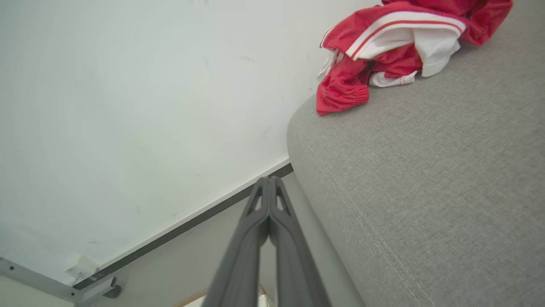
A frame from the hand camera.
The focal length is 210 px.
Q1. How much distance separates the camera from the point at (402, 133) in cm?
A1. 22.7 cm

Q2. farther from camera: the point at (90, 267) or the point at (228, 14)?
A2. The point at (90, 267)

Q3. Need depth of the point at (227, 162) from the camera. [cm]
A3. 75.6 cm

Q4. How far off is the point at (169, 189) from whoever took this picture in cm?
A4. 77.3 cm

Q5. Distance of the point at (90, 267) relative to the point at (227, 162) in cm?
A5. 79.0 cm

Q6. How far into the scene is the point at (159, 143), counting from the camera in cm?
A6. 66.9 cm

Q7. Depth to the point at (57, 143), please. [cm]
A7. 60.6 cm

